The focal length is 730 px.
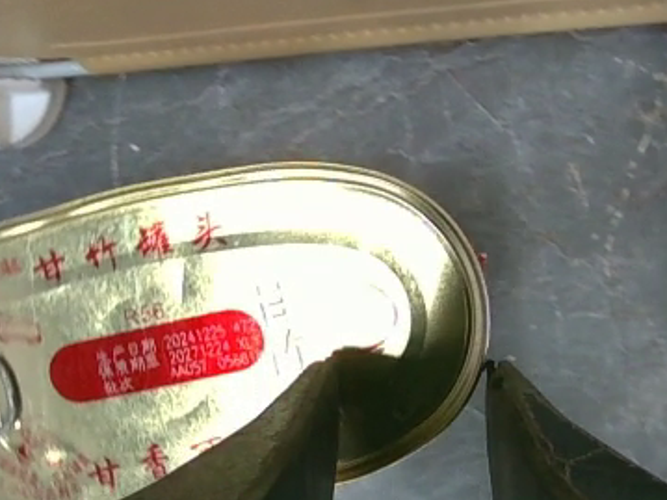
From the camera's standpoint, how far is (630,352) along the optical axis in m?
0.17

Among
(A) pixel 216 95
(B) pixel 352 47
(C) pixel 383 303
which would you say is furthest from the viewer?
(A) pixel 216 95

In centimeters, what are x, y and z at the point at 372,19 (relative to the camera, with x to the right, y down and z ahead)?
(0.9, -4.9, 16.0)

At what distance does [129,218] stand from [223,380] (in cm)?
3.9

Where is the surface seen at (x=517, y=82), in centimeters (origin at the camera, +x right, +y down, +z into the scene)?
(4.6, -4.2, 18.0)

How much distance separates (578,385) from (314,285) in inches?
3.04

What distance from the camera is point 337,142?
0.19 m

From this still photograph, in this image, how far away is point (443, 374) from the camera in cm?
14.7

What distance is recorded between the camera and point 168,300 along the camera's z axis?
15.5 centimetres

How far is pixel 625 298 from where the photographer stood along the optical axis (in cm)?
17.5

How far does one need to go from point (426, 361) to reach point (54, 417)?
80 millimetres

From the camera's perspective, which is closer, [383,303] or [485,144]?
[383,303]

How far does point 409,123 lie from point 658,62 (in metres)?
0.06

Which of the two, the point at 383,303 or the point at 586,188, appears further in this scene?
the point at 586,188

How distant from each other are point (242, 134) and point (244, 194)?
0.05 m

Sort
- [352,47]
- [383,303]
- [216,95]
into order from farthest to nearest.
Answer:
1. [216,95]
2. [352,47]
3. [383,303]

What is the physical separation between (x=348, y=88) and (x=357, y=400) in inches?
3.26

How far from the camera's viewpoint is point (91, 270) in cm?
15.8

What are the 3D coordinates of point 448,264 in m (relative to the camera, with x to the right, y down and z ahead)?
(0.023, 0.003, 0.144)

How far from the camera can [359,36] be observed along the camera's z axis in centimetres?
17.0

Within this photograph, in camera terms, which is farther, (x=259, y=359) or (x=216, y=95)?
(x=216, y=95)

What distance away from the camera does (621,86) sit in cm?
17.4

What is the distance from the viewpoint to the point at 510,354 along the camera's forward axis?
182mm
